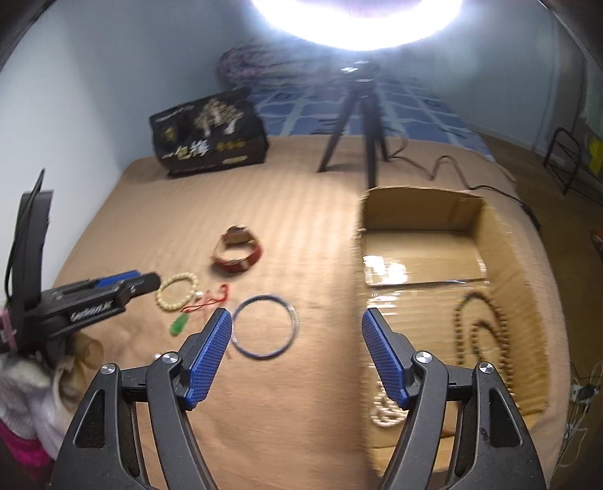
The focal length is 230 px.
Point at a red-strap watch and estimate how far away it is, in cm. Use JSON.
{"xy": [237, 235], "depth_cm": 28.7}
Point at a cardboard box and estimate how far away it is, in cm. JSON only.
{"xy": [426, 247], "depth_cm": 24.4}
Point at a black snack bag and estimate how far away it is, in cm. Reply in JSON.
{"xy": [218, 131], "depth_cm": 37.3}
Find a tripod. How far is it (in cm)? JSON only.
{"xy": [363, 92], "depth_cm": 23.9}
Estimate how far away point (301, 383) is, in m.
0.185
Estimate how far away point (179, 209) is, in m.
0.370
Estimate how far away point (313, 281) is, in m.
0.249
